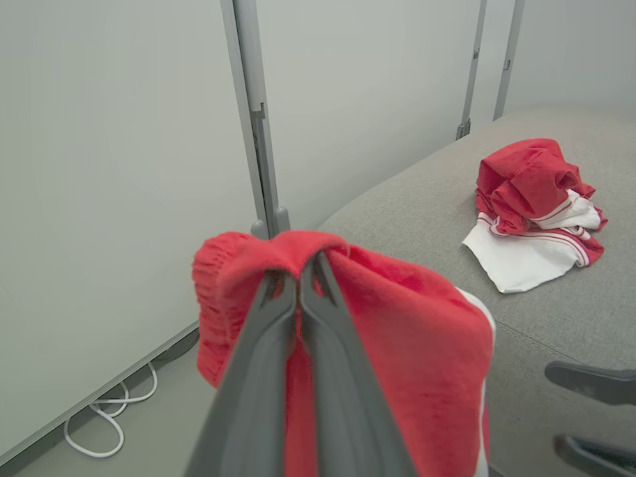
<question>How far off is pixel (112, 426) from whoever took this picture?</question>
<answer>Approximately 66.0cm.</answer>
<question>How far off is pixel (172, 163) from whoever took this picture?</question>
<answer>Approximately 60.9cm.</answer>
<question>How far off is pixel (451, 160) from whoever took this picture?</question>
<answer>Approximately 73.6cm.</answer>
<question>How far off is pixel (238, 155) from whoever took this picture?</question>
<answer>Approximately 71.4cm.</answer>
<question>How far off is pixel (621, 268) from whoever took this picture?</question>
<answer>Approximately 41.6cm.</answer>
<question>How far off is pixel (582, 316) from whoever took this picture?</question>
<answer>Approximately 37.5cm.</answer>
